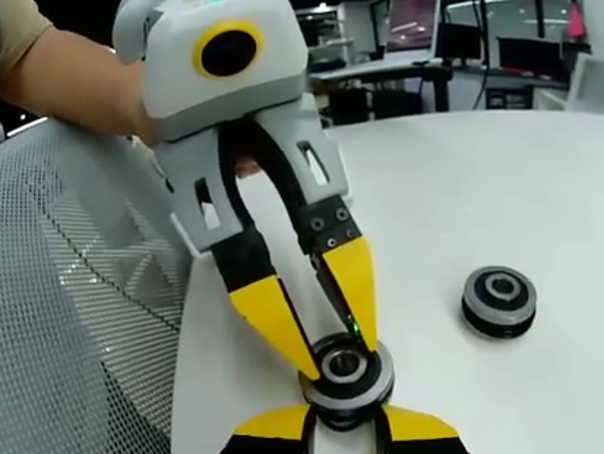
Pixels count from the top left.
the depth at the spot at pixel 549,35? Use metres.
approx. 1.980 m
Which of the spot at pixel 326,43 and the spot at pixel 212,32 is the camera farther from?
the spot at pixel 326,43
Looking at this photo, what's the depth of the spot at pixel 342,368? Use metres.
approx. 0.120 m
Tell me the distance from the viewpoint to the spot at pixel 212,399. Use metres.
approx. 0.138 m
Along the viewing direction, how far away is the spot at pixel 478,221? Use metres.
approx. 0.221 m
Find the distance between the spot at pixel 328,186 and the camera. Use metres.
approx. 0.134 m
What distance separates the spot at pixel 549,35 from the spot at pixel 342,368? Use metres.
approx. 3.744 m
